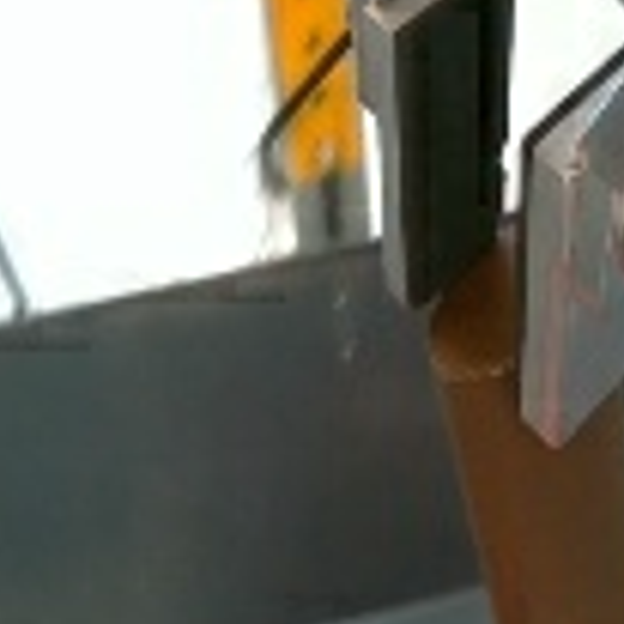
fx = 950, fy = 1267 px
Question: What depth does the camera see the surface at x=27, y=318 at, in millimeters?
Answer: 419 millimeters

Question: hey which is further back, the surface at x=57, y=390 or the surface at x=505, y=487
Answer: the surface at x=57, y=390

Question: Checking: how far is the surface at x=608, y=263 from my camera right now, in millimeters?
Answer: 119 millimeters

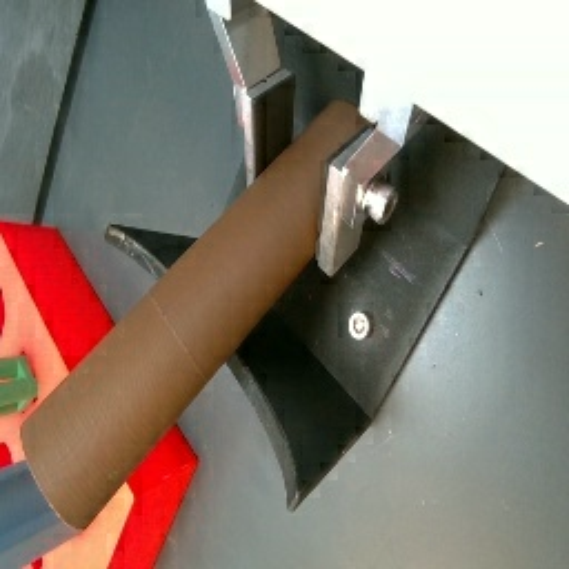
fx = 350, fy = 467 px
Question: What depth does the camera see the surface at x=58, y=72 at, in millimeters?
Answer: 301 millimeters

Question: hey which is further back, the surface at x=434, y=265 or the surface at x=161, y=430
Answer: the surface at x=434, y=265

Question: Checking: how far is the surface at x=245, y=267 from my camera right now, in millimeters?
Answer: 127 millimeters

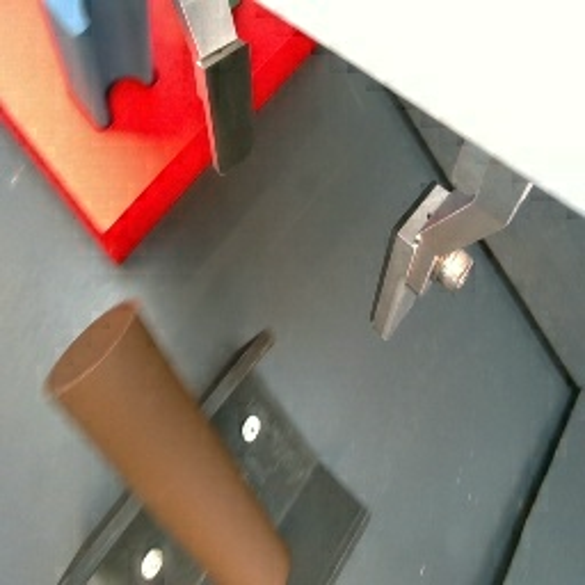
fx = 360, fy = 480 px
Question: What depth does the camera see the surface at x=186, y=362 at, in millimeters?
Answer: 225 millimeters

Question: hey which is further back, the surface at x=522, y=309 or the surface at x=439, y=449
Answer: the surface at x=522, y=309

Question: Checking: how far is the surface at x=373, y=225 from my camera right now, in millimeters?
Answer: 284 millimeters

